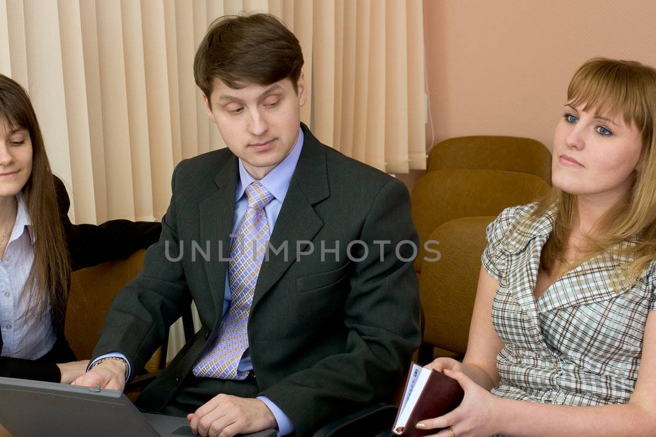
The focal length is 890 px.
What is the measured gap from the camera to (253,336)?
1.89 metres

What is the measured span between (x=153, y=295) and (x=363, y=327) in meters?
0.52

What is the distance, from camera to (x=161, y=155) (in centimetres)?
286

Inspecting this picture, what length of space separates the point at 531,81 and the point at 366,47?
0.80 m

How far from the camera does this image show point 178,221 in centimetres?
207

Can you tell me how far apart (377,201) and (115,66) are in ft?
3.85

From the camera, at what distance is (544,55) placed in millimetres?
3955

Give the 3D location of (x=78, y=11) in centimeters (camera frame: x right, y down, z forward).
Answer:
(-71, -59, 253)

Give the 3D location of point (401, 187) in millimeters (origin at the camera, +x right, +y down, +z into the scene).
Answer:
(158, -66, 1930)

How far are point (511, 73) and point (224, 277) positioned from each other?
2488 millimetres

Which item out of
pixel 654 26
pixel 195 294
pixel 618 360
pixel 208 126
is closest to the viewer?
pixel 618 360

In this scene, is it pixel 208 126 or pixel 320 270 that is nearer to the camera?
pixel 320 270

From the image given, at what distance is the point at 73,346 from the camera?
2.41 metres

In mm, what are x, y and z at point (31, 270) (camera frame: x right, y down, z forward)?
(-731, 129, 2177)

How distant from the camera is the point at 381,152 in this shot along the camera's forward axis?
151 inches

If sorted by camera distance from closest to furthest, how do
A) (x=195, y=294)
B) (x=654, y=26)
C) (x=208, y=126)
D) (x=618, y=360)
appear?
(x=618, y=360)
(x=195, y=294)
(x=208, y=126)
(x=654, y=26)

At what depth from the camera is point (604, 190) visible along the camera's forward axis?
5.58 feet

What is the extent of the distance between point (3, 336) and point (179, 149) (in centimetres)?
98

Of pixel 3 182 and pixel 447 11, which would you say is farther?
pixel 447 11

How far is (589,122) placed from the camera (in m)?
1.70

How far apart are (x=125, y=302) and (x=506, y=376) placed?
857 millimetres

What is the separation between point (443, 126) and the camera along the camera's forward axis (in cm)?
426

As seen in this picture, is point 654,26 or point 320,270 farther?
point 654,26
